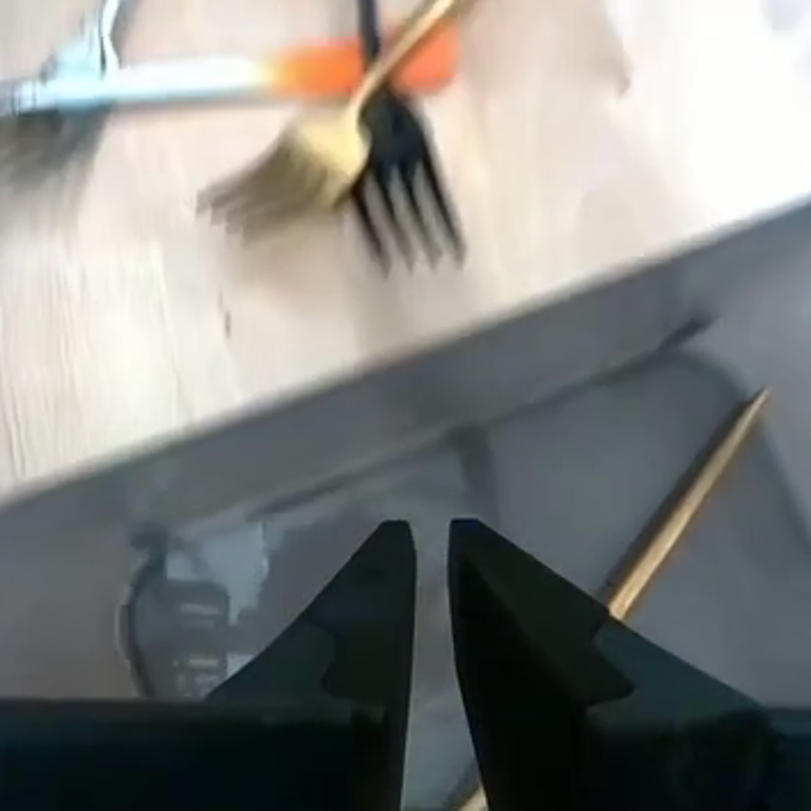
Looking through the wrist camera, the vertical separation between the gripper's forward line and the gold utensil seen at <301, 175> is 4.9 cm up.
The gripper's remaining advance to be level with the gold utensil seen at <301, 175> is 11.5 cm.
To be in line with the gold utensil seen at <301, 175>, the fingertips should slide 2.6 cm left.
